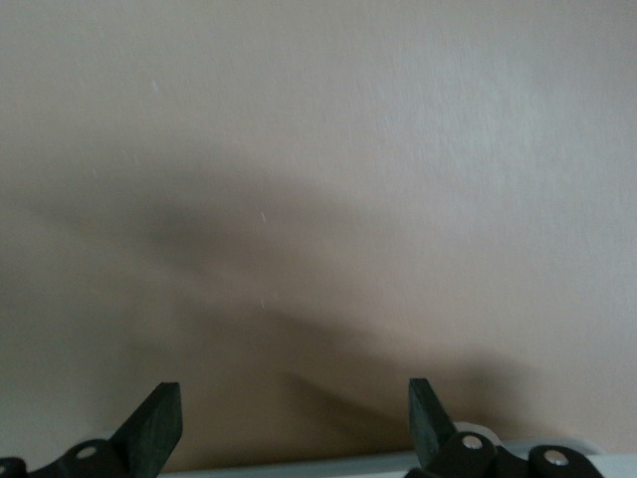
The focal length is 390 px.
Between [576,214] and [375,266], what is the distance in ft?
0.325

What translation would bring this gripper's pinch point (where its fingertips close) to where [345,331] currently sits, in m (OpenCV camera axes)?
(0.023, -0.017, 0.036)

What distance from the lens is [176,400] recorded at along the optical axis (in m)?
0.146

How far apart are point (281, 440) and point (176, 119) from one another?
17.9 centimetres

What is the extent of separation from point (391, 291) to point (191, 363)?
11.4cm

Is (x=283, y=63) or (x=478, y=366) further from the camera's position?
(x=478, y=366)

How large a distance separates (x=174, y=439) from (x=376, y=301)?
0.108m

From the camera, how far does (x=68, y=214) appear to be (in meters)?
0.194

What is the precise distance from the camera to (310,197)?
187 mm

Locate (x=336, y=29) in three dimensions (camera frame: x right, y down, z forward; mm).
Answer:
(7, -96, 171)

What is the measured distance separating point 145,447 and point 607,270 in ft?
0.701

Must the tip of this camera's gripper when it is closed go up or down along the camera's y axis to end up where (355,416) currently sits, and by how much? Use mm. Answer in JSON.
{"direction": "down", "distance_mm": 33}

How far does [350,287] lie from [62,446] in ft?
0.634

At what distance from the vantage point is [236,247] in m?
0.194

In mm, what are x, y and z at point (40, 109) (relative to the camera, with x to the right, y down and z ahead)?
(-135, -64, 183)

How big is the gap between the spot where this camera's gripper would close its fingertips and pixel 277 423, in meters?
0.063

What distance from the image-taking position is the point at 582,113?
174 millimetres

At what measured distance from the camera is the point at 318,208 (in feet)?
0.617

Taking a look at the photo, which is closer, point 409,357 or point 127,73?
point 127,73

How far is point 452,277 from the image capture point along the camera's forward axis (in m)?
0.192

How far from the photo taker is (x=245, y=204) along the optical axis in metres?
0.189

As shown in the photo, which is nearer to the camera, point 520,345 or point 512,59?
point 512,59

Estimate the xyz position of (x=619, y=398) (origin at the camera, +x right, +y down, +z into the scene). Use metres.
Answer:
(0.157, 0.082, 0.202)

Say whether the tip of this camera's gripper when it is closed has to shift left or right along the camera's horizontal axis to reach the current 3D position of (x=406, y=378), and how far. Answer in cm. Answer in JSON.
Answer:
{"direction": "right", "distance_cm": 5.5}

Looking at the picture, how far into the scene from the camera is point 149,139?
185mm
